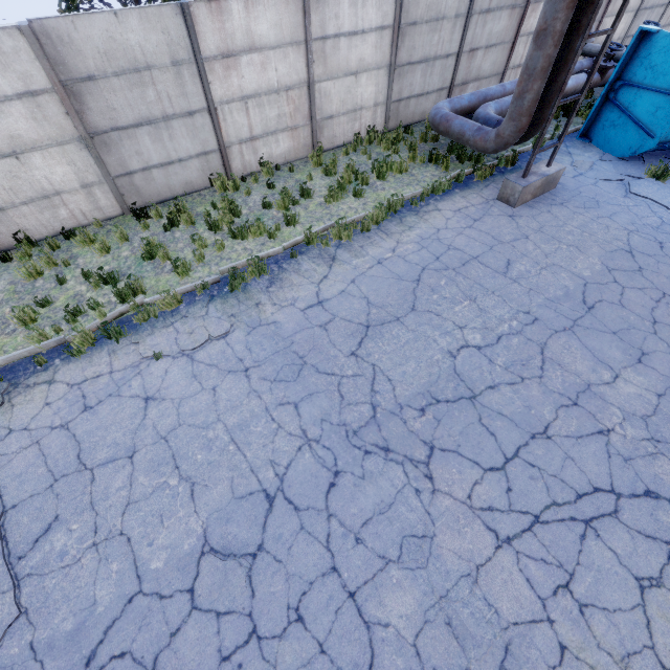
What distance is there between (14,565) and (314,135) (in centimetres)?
1134

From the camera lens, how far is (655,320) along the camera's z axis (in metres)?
6.24

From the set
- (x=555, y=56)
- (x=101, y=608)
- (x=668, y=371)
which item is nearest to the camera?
(x=101, y=608)

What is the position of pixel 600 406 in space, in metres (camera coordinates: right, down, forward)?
(4.11, 1.11, 5.19)

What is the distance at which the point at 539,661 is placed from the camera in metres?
3.44

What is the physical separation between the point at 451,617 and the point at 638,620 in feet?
6.57

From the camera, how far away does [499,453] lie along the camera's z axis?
476 centimetres

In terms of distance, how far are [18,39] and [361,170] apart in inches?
300

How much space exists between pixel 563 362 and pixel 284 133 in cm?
925

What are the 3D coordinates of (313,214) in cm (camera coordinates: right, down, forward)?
(-55, -312, 866)

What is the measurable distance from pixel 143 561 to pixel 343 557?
94.7 inches

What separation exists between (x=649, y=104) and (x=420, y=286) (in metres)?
8.92

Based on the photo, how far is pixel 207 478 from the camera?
15.1 ft

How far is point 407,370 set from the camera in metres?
5.66

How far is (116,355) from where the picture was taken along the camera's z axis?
5945 mm

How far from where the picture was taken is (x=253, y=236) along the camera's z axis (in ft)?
26.3

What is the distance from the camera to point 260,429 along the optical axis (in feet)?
16.5

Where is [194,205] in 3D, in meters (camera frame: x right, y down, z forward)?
(-3.78, -3.47, 9.00)

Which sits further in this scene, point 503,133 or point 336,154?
point 336,154

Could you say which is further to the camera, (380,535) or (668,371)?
(668,371)

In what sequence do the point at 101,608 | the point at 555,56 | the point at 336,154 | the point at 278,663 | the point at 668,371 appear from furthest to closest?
the point at 336,154 > the point at 555,56 > the point at 668,371 > the point at 101,608 > the point at 278,663

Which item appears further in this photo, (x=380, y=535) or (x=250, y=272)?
(x=250, y=272)

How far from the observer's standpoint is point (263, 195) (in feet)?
30.5
